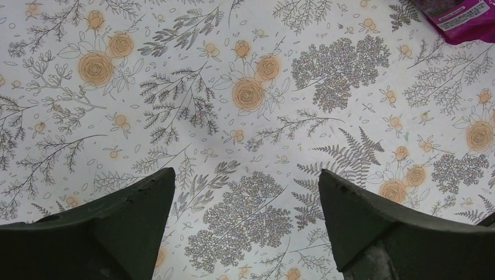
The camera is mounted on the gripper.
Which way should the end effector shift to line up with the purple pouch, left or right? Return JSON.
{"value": "right"}
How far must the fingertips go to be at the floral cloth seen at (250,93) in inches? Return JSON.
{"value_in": 7.1}
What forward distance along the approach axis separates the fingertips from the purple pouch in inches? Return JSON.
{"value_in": 8.2}
